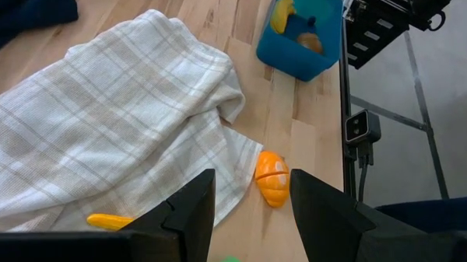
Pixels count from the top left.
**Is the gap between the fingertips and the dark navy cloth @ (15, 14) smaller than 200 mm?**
No

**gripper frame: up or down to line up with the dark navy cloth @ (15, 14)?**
Up

